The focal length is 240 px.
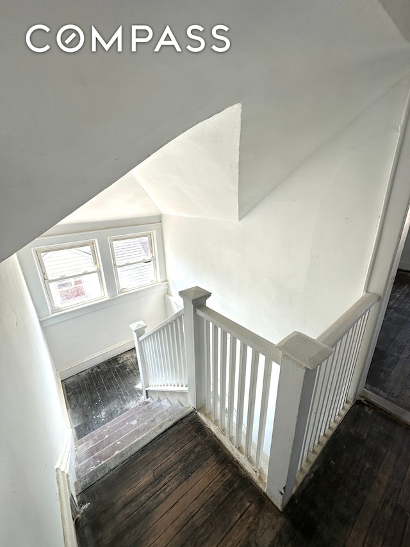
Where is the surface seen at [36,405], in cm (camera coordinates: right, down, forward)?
(-108, 85, 152)

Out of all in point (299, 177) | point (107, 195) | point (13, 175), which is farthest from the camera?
point (107, 195)

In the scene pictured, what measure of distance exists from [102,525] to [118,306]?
11.4 feet

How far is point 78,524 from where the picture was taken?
1.29 m

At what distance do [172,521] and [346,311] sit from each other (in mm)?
1539

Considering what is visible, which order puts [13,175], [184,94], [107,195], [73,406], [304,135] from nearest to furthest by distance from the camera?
1. [13,175]
2. [184,94]
3. [304,135]
4. [107,195]
5. [73,406]

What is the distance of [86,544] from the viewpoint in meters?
1.21

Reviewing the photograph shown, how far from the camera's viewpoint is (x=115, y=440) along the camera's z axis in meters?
2.52

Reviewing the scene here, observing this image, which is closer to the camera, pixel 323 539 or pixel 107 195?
pixel 323 539

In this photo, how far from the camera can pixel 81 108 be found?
868 mm

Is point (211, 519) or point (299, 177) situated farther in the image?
point (299, 177)

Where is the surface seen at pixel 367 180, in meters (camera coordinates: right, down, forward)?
(1.10, -0.63, 1.59)

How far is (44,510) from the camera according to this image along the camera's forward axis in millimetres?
1005

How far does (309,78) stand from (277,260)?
145cm

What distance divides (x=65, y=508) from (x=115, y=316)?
344 centimetres

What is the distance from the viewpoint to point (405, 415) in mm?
1739

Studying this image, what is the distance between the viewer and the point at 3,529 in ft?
2.08

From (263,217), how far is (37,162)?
1.94m

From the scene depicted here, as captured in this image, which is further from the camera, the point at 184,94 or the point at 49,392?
the point at 49,392

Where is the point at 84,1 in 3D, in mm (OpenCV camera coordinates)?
(-350, -791, 688)

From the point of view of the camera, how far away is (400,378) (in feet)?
6.88

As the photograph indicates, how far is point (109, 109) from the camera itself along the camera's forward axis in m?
0.93

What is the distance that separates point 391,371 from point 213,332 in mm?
1853
